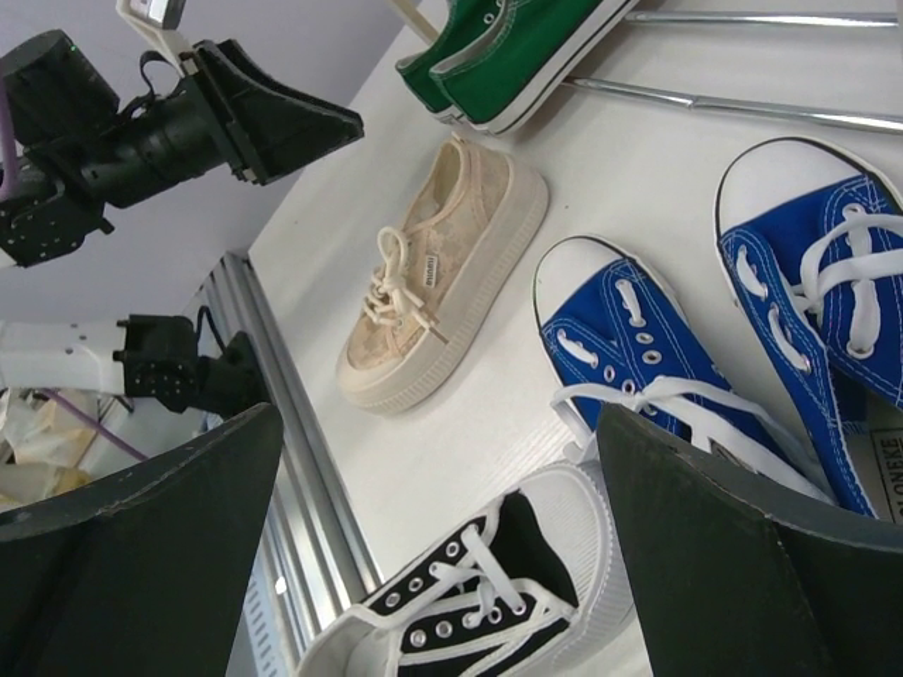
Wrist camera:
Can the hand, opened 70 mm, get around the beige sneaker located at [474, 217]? No.
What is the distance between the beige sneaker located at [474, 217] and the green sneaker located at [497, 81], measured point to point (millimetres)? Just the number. 119
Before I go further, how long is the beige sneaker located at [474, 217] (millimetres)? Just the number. 237
